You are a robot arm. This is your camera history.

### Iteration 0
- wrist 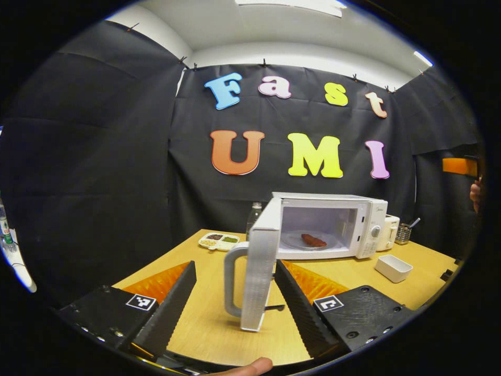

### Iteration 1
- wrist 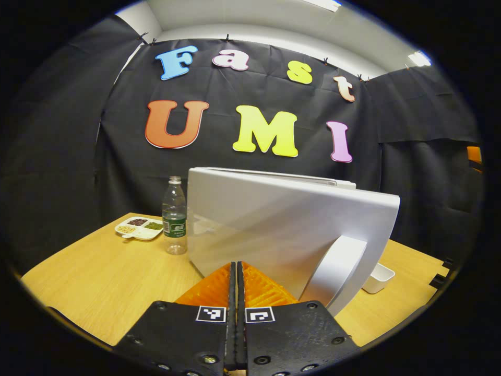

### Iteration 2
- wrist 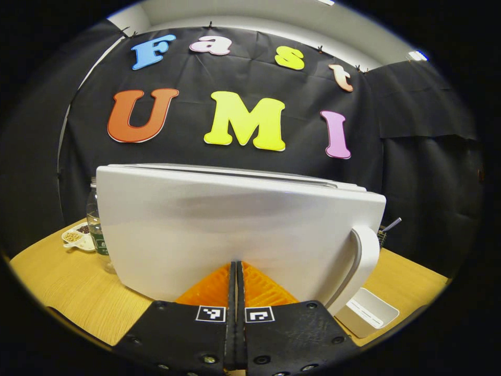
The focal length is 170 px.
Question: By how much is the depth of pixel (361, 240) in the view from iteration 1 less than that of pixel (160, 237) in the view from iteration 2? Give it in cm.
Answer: 3.4

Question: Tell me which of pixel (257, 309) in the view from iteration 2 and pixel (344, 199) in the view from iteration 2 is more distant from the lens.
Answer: pixel (344, 199) in the view from iteration 2

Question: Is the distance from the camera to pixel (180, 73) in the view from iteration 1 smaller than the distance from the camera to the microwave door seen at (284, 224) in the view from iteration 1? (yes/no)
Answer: no

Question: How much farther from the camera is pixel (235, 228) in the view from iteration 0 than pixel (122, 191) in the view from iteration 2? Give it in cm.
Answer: 77.5

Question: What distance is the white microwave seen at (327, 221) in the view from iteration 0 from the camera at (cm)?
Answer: 65.5

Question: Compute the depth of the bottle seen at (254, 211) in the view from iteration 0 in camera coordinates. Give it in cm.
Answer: 53.6

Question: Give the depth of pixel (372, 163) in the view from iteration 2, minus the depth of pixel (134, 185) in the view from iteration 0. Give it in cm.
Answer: 12.3

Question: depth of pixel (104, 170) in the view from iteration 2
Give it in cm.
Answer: 12.5

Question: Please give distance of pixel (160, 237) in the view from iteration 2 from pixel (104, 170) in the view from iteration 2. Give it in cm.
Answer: 10.2

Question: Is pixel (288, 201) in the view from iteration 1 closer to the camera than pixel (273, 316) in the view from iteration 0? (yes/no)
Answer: yes

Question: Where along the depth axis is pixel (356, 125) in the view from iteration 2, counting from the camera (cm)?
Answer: 75.1

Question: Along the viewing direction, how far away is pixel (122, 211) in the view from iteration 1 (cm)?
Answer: 63.2

